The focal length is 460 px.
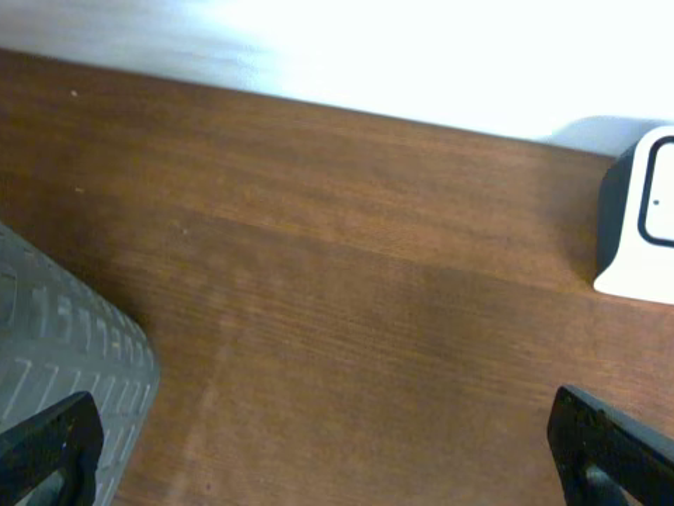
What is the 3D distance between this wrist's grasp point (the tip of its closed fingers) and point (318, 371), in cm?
30.8

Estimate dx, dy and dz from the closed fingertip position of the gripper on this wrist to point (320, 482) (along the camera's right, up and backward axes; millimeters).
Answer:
(-11, -151, -270)

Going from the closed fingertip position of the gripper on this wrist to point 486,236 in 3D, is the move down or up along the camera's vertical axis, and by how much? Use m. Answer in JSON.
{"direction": "up", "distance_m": 0.049}

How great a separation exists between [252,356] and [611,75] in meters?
0.380

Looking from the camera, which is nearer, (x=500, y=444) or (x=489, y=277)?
(x=500, y=444)

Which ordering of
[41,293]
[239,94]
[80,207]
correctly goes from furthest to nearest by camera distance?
[239,94], [80,207], [41,293]

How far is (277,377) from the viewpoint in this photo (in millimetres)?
395

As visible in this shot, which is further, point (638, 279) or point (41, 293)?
point (638, 279)

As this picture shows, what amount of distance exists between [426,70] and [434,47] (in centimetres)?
2.9

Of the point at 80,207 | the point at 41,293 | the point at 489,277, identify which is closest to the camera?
the point at 41,293

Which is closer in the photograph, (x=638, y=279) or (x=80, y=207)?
(x=638, y=279)

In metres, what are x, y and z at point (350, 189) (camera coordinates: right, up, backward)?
(0.013, 0.063, -0.455)

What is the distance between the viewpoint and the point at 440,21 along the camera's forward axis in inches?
14.37

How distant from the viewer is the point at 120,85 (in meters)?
0.515

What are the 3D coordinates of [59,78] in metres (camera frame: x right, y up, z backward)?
(-0.325, 0.205, -0.524)

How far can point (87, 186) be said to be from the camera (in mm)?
471

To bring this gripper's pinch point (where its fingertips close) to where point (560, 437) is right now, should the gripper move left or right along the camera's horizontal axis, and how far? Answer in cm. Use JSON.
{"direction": "right", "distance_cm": 4.8}

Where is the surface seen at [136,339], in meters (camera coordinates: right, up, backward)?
(-0.155, -0.067, -0.348)

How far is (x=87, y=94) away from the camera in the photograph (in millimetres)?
513

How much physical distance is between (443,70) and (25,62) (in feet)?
1.603

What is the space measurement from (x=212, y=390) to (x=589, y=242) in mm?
367

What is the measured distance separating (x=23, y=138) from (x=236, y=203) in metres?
0.263

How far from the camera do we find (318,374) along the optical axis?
0.395m

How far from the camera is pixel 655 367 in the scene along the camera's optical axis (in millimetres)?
384

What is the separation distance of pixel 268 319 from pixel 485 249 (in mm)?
210

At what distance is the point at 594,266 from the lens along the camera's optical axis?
41.5cm

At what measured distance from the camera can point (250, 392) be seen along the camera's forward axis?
392mm
